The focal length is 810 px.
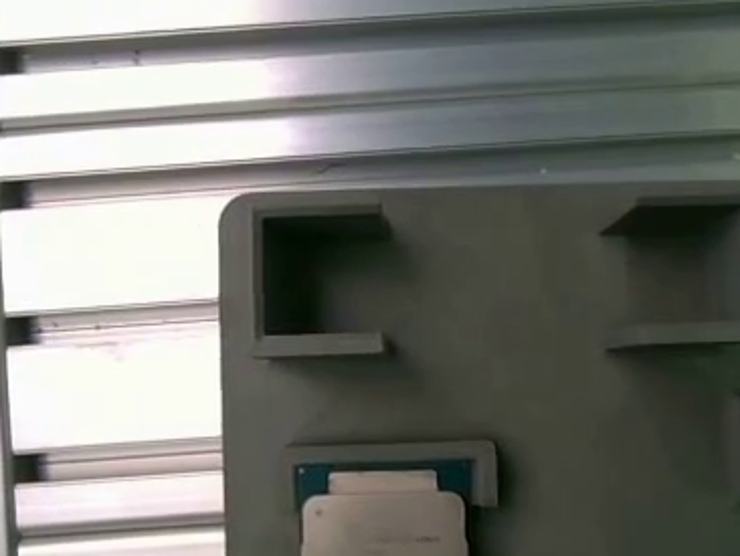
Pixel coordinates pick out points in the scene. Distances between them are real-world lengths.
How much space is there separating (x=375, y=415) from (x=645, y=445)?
0.077 metres

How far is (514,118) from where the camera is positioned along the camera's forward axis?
0.779ft

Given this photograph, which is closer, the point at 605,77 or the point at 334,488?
the point at 334,488

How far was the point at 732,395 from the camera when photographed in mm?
218

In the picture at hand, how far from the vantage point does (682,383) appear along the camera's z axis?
0.220 metres

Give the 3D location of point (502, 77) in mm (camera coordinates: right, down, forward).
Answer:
(39, -59, 239)

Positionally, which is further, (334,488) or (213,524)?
(213,524)

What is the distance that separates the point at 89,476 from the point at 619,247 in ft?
0.544

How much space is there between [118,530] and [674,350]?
0.167 metres

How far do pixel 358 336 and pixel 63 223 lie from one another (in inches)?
4.17

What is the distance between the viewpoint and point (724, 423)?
0.218 metres

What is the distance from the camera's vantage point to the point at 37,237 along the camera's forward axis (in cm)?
24.1

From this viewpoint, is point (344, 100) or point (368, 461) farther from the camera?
point (344, 100)

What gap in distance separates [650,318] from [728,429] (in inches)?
1.50

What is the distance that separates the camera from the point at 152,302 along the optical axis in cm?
23.7

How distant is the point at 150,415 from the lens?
0.234 meters

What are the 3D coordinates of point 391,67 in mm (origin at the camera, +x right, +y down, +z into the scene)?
(7, -62, 241)

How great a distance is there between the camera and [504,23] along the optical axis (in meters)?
0.241

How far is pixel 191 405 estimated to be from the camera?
0.766 ft

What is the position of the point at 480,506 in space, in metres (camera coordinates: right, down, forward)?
(0.031, 0.064, 0.219)

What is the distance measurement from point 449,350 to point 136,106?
11.7cm
